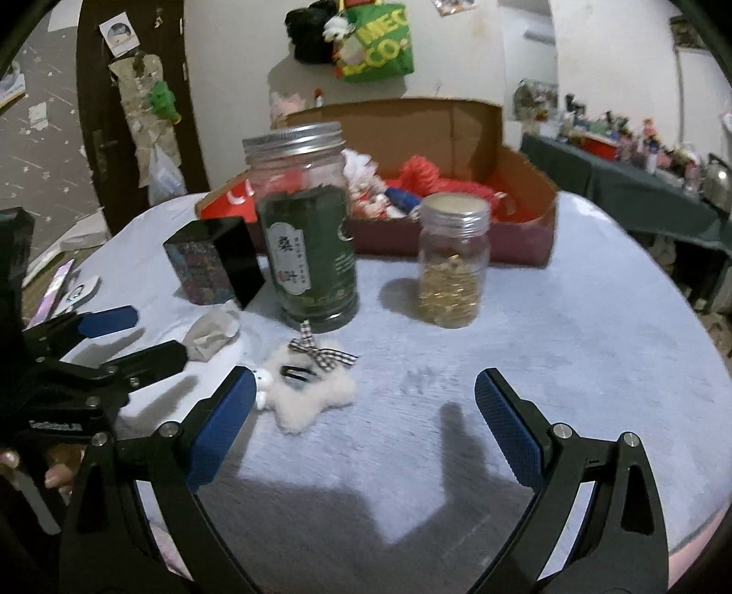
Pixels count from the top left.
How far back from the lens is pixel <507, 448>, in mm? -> 76
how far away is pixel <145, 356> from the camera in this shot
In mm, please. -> 108
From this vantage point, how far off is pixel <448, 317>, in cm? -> 17.5
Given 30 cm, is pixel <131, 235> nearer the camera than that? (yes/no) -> No.
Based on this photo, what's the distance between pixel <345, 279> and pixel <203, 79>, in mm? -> 1852
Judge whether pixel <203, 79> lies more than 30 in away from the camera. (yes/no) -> Yes.
